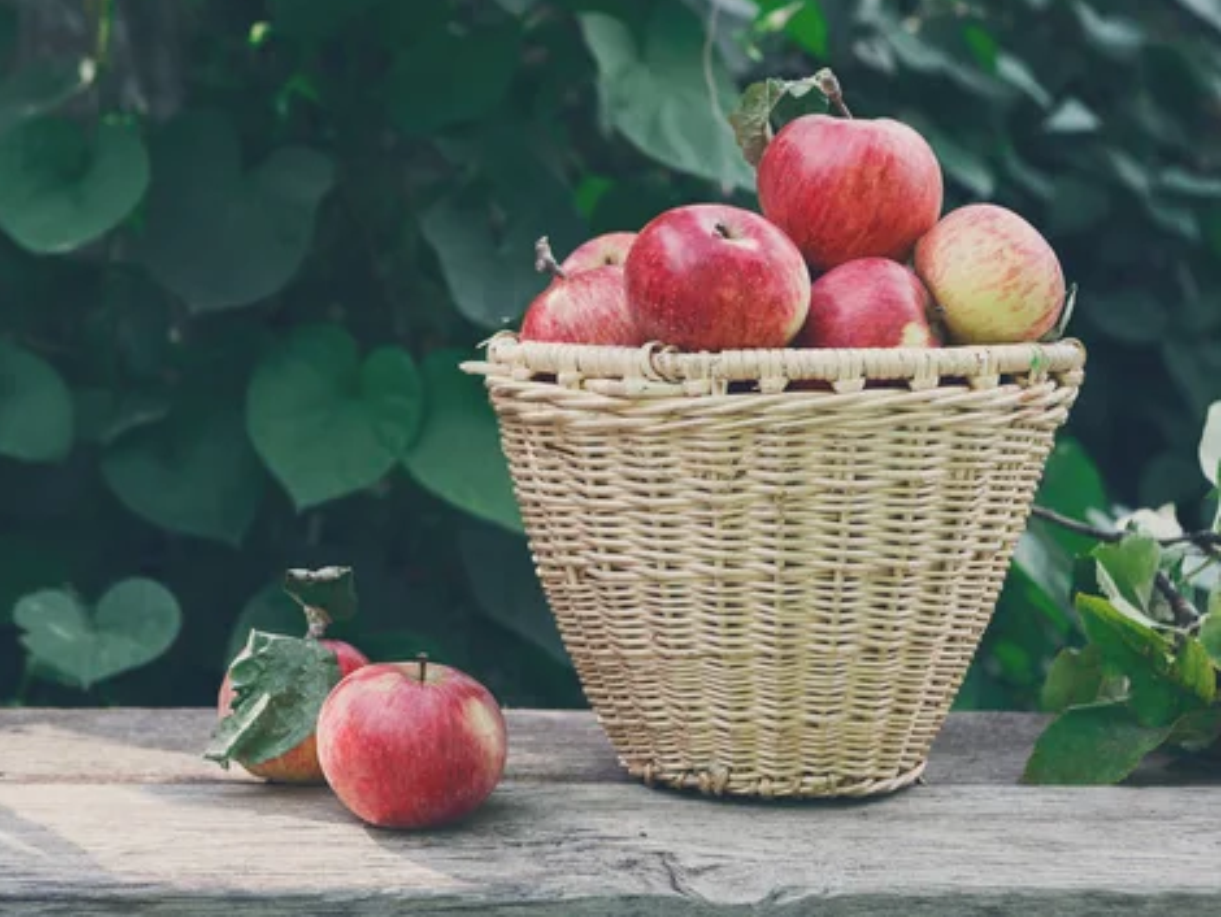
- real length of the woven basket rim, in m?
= 0.241
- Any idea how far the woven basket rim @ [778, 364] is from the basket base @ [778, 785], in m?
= 0.193
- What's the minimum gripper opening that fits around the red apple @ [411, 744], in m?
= 0.075
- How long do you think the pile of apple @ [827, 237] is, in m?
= 0.210
